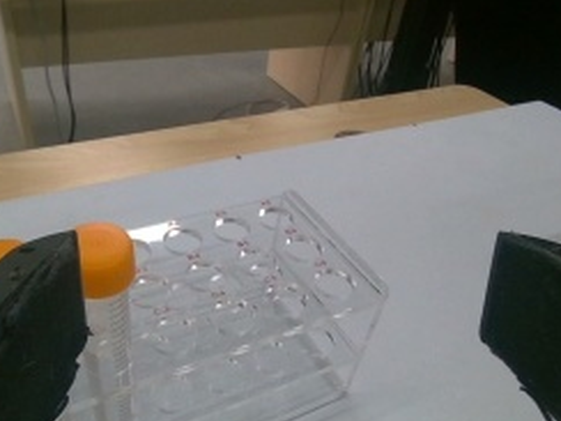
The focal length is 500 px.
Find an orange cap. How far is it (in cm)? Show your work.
Position in the image: (109, 268)
Edges: (103, 224), (111, 295)
Apparent size = sqrt((111 - 103)^2 + (295 - 224)^2) = 71 px
Physical size: about 2.1 cm
Depth = focal length * physical size / apparent size = 500 * 2.1 / 71 = 14.8 cm
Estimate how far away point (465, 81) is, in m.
1.432
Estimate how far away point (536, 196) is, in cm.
41.3
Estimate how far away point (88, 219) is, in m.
0.339
